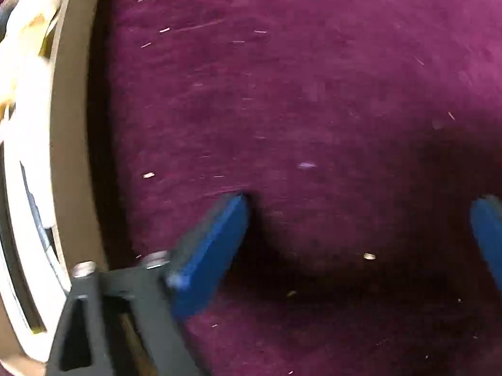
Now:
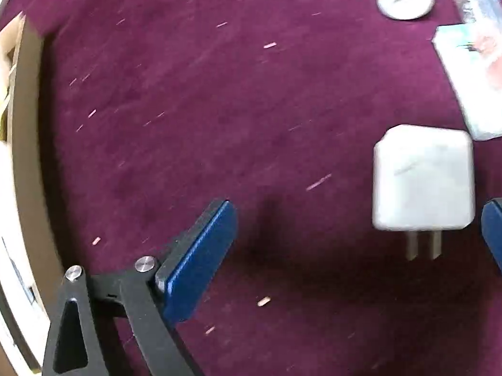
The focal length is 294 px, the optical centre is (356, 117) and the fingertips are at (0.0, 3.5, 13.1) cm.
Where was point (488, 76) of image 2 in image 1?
out of view
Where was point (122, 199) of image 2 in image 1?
[193, 127]
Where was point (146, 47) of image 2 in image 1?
out of view
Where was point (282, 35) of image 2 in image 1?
out of view
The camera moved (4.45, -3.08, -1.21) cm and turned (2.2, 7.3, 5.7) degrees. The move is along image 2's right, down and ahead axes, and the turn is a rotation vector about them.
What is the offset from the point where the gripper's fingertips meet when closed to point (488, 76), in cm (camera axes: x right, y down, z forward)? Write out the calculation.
Match in image 1: out of view, so can't triangulate
Depth by eye: about 17.2 cm
Right of the camera: about 8.4 cm
Down from the camera: about -2.6 cm
From the fingertips = (right, down, depth) - fingertips = (8.4, -2.6, 17.2) - (0.0, 3.5, 13.1) = (8.4, -6.1, 4.1) cm
Is that point where the fingertips would close? no
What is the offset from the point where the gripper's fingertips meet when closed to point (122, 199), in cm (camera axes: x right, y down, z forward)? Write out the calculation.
Match in image 1: (193, 127)
Lens distortion: too large to triangulate
Depth by eye: about 12.6 cm
Right of the camera: about -13.8 cm
Down from the camera: about 4.9 cm
From the fingertips = (right, down, depth) - fingertips = (-13.8, 4.9, 12.6) - (0.0, 3.5, 13.1) = (-13.8, 1.4, -0.5) cm
Is that point where the fingertips would close? no
